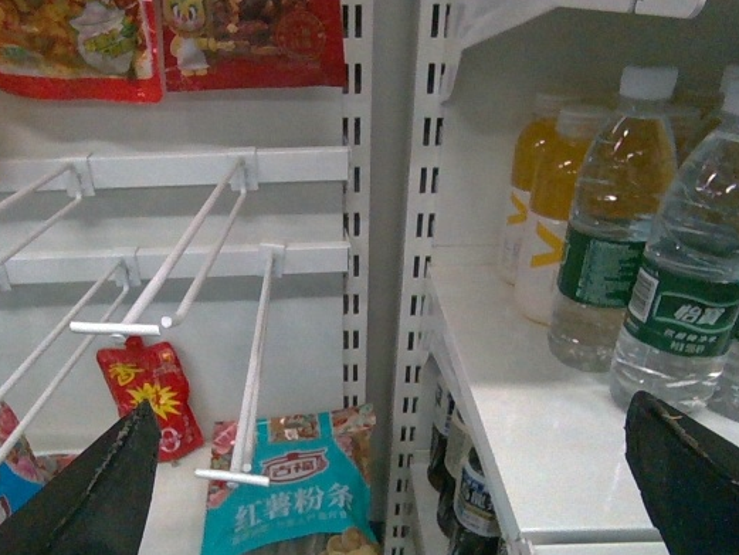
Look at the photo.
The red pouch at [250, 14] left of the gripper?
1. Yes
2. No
1.
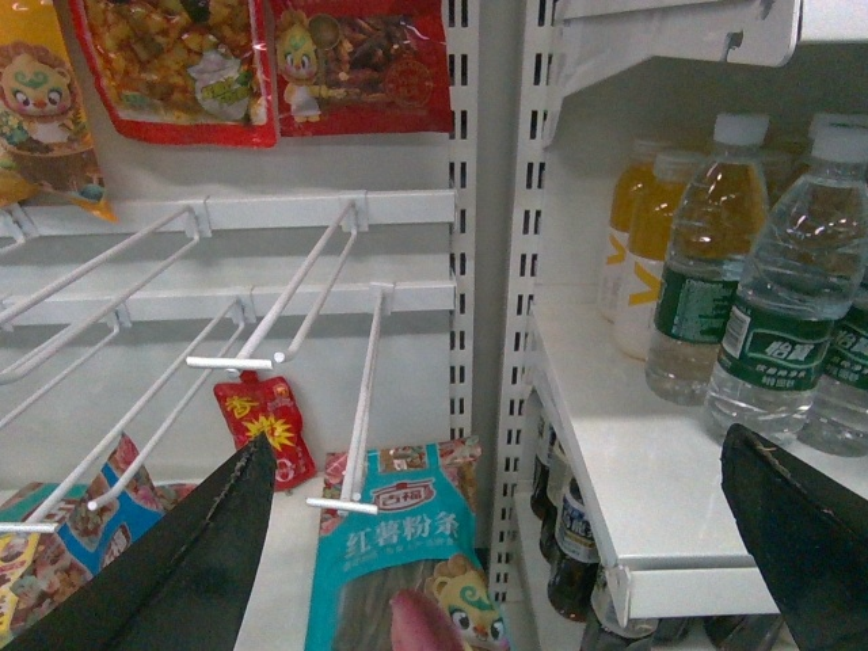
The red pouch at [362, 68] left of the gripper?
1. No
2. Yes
2.
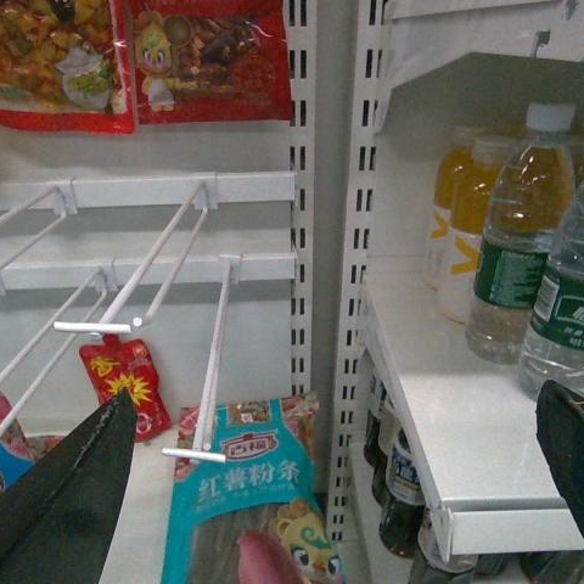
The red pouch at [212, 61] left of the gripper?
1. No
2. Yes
2.
